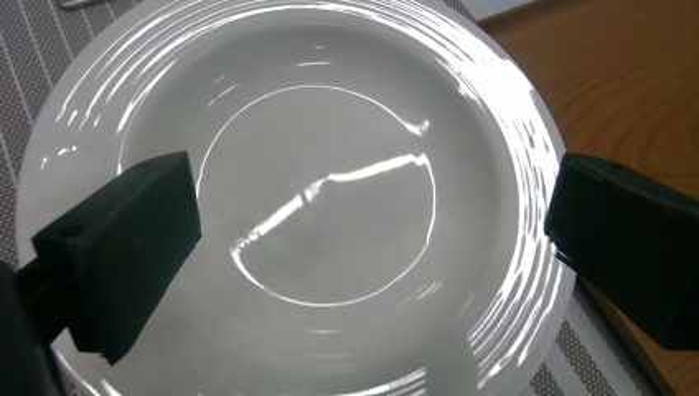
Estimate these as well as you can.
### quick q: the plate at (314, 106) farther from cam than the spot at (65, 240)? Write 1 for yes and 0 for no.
1

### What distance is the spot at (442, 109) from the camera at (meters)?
0.176 meters

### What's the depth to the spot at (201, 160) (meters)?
0.158 meters

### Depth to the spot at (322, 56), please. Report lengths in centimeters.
17.9 centimeters

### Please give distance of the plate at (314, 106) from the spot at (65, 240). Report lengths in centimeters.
13.6 centimeters

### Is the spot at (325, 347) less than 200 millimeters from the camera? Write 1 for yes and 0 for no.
1

